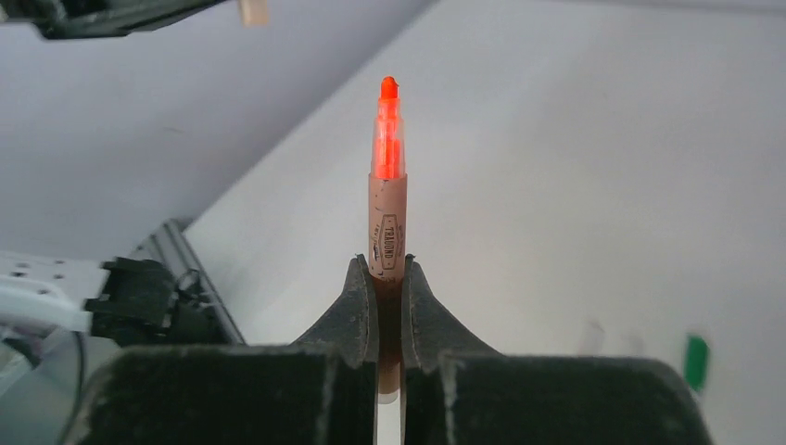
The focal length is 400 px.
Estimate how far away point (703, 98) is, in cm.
43.4
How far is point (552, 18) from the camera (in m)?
0.632
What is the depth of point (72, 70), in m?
0.564
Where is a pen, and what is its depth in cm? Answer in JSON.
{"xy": [388, 166], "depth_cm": 10.7}
